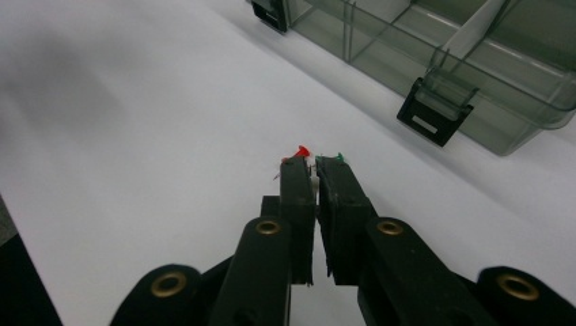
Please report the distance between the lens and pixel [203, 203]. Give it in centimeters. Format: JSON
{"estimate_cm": 15.0}
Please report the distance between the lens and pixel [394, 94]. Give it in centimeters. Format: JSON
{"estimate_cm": 16.3}
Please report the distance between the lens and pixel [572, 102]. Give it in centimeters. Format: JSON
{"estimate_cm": 10.6}
